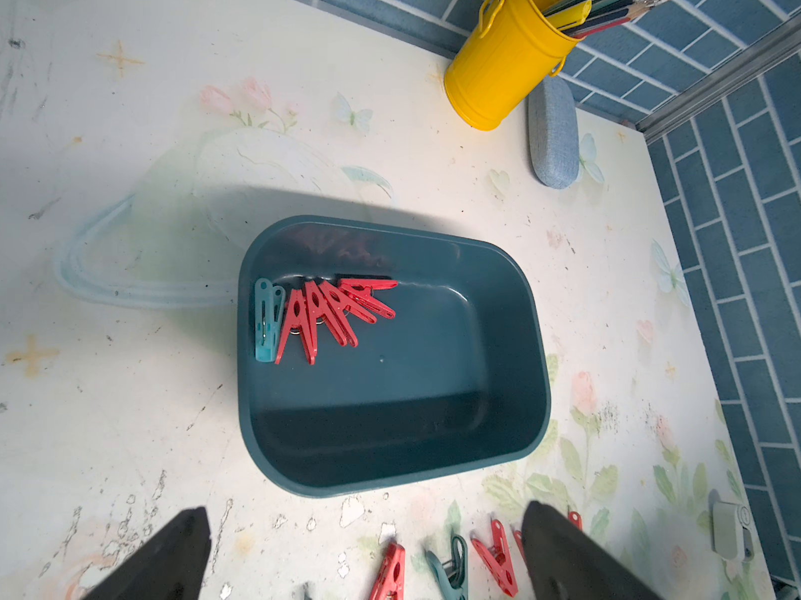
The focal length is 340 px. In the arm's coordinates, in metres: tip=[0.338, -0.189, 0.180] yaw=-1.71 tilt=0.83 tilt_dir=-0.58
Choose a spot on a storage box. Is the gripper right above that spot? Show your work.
Storage box: at (390, 430)
Going straight down, the gripper lands at: (265, 451)
Error right in the image: about 0.099 m
Error up in the image: about 0.012 m
Image right, in the arm's axes = (cos(yaw), sin(yaw)) = (cos(-1.71), sin(-1.71)) = (-0.139, -0.990)
Image up, in the arm's axes = (-sin(yaw), cos(yaw)) = (0.990, -0.139)
Move = error right * image right + error up * image up = 0.099 * (-0.139, -0.990) + 0.012 * (0.990, -0.139) = (-0.002, -0.100) m
Goal = tip + move = (0.338, -0.189) + (-0.002, -0.100) = (0.336, -0.289) m
Length of the move = sqrt((-0.002)^2 + (-0.100)^2) = 0.100 m
Lined up (within 0.02 m)? 0.100 >= 0.02, so no
